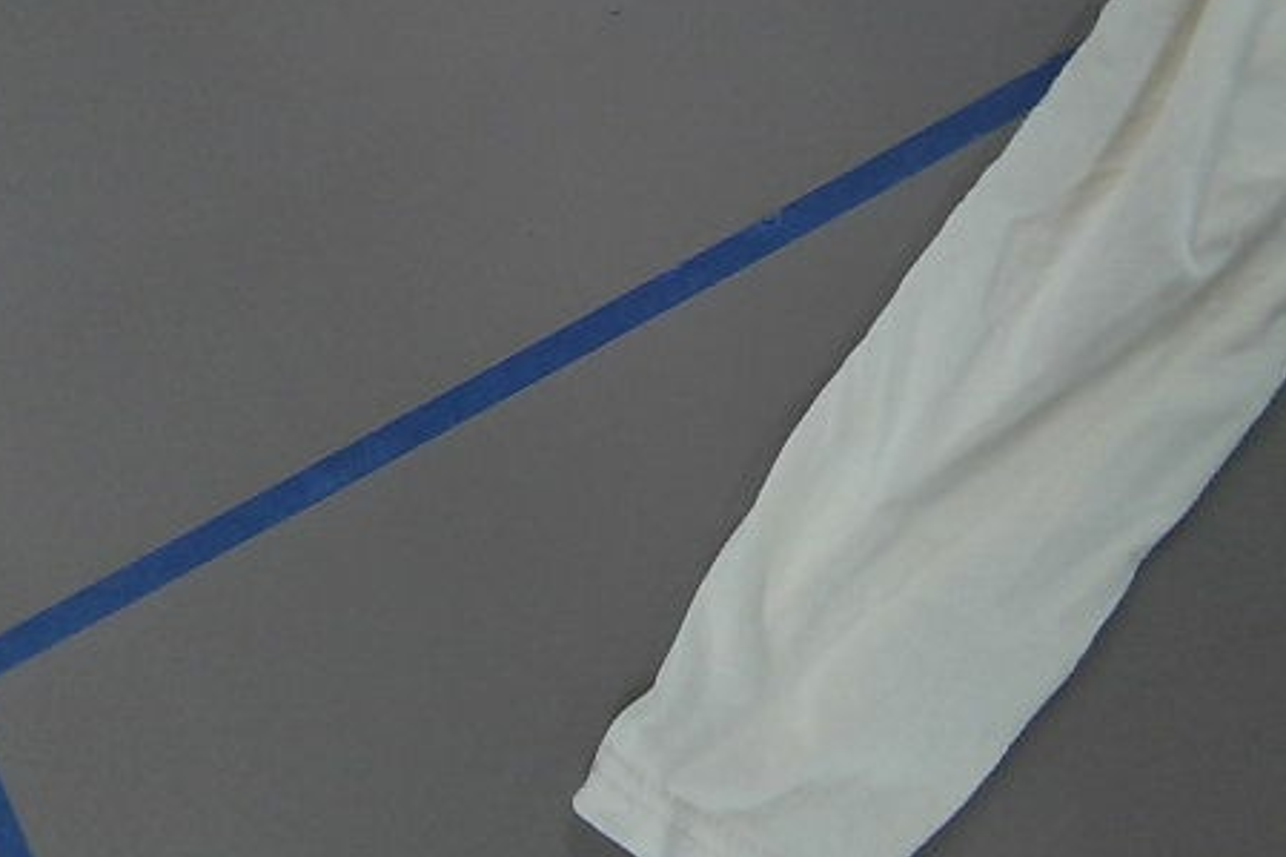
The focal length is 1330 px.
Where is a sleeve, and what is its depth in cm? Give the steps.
Pixel: (1278, 93)
Opposite edges: (984, 178), (1280, 384)
Size in the image = √((1280 − 984)² + (384 − 178)²) = 361 px
True size ≈ 9.6 cm
Depth = focal length × true size ÷ size in the image = 1330 × 9.6 ÷ 361 = 35.4 cm
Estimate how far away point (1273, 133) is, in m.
0.364
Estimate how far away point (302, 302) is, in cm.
38.3
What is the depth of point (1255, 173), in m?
0.362
